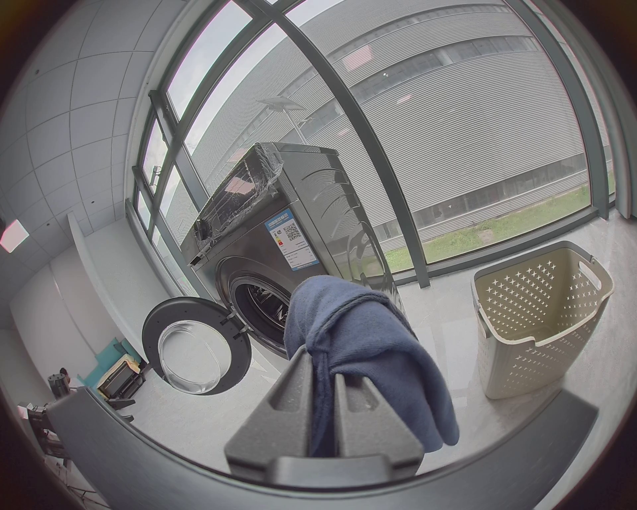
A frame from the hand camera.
### What's the distance from my viewpoint to the spot at pixel <440, 149>?
0.683 metres

### Depth of the spot at pixel <463, 241> from the viewer?
0.833 metres

### At what distance from the camera does the spot at pixel <431, 179> appear?
0.775 metres

### Taking the spot at pixel <325, 172> as the reference, how far behind it is the spot at pixel <275, 362> in depth?
0.280 metres

### Find the distance between the spot at pixel <319, 162> and the camera.
0.412 metres

### Would the spot at pixel <373, 270> be more than 0.9 metres from the camera in this shot? (yes/no)
No

